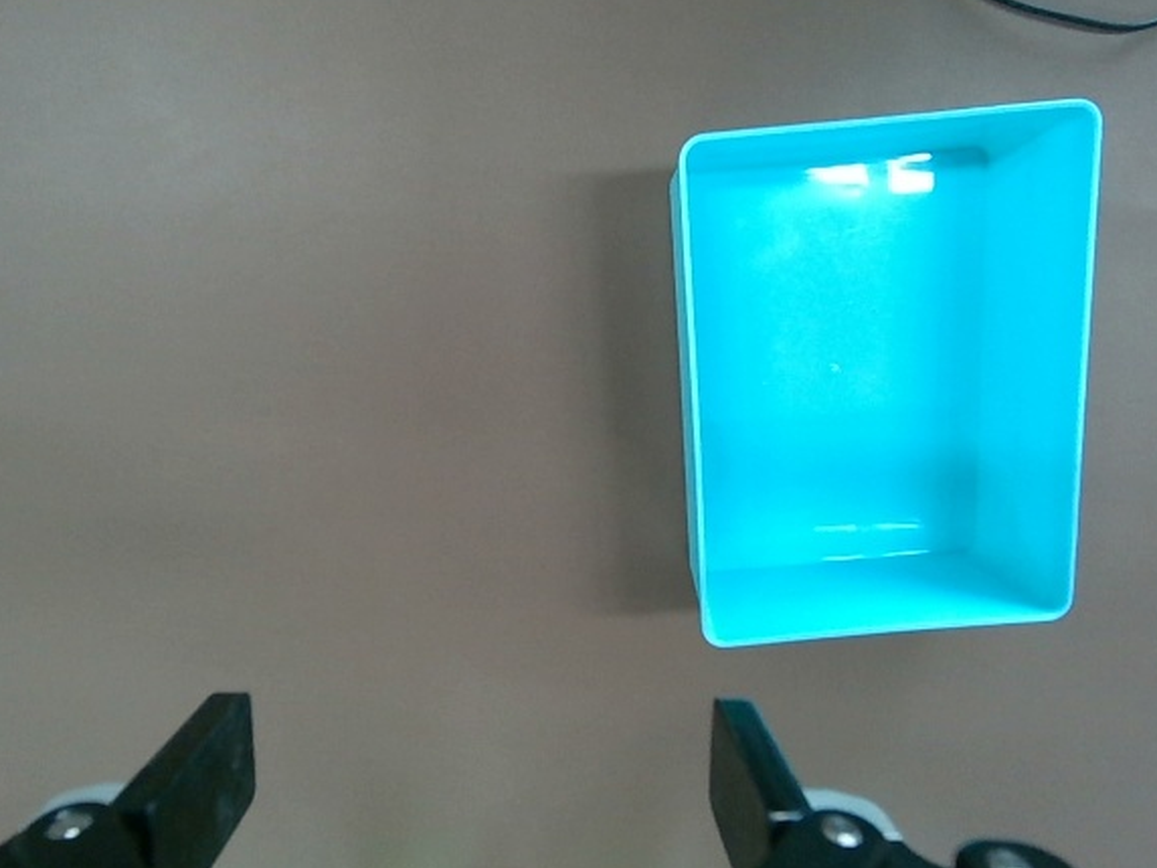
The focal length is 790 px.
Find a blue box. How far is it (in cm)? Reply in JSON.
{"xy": [884, 276], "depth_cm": 55.9}
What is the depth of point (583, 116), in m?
0.54
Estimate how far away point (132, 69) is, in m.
0.54
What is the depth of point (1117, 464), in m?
0.58
